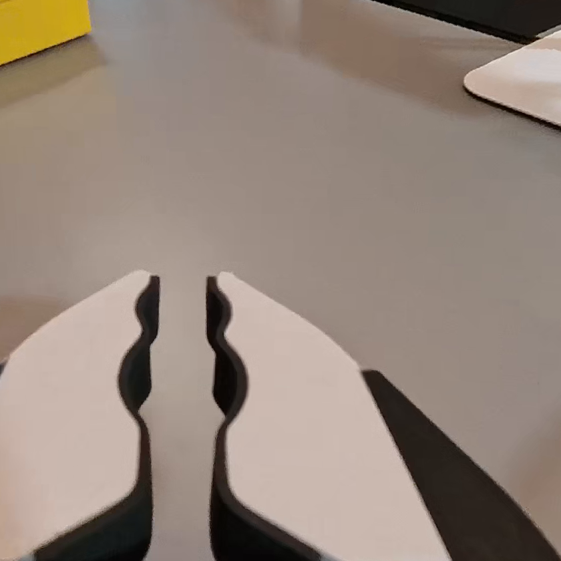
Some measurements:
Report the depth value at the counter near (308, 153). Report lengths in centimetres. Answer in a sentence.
From the lens, the counter near (308, 153) is about 36.4 cm away.
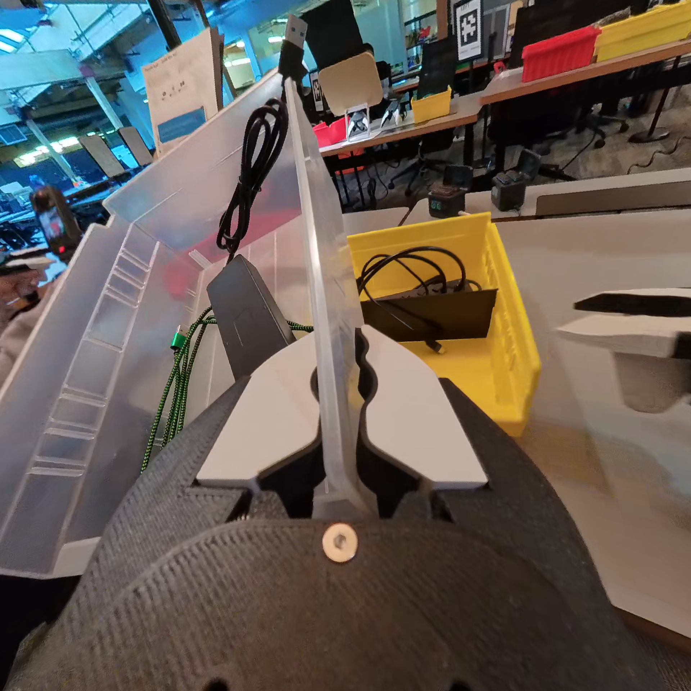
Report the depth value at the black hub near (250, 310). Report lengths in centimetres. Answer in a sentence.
From the lens, the black hub near (250, 310) is about 21.5 cm away.
